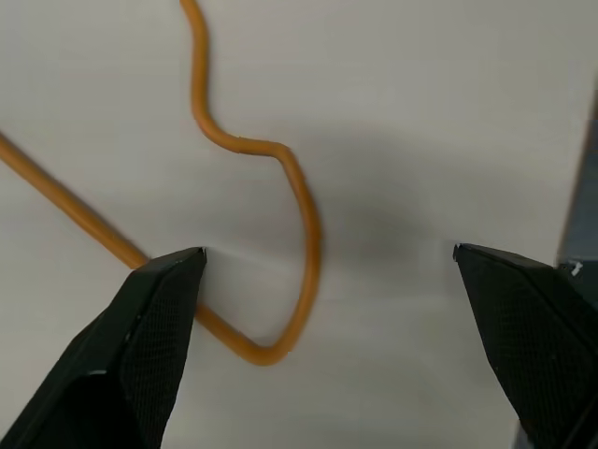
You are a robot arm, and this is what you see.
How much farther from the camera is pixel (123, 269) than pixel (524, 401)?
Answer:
around 3.2 cm
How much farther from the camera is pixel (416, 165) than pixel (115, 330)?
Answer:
around 4.1 cm
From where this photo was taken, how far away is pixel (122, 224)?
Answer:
around 10.0 cm
